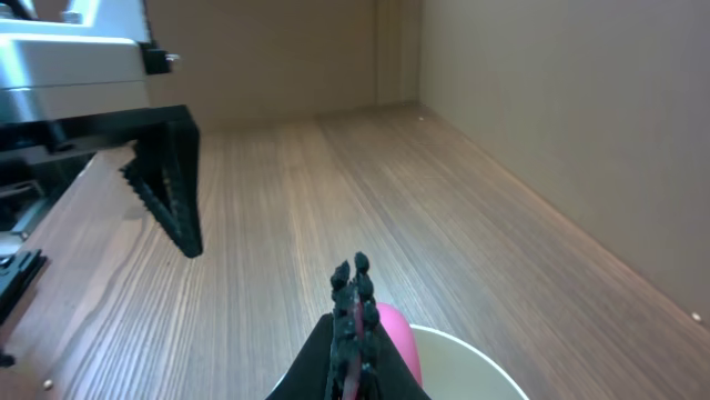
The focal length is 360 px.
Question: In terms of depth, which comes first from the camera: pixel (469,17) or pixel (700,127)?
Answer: Pixel (700,127) is nearer.

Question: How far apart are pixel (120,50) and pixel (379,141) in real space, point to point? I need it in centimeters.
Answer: Roughly 64.6 centimeters.

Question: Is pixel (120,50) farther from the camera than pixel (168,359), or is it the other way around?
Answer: Pixel (168,359), by depth.

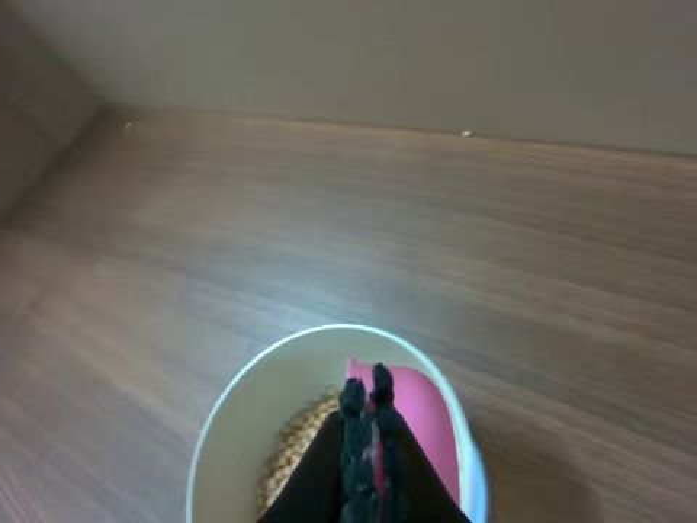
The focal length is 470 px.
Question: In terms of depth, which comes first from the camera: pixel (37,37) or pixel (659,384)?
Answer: Pixel (659,384) is nearer.

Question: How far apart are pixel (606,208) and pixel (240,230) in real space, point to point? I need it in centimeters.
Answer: Roughly 37.5 centimeters.

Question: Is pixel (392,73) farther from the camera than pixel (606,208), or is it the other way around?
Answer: Pixel (392,73), by depth.

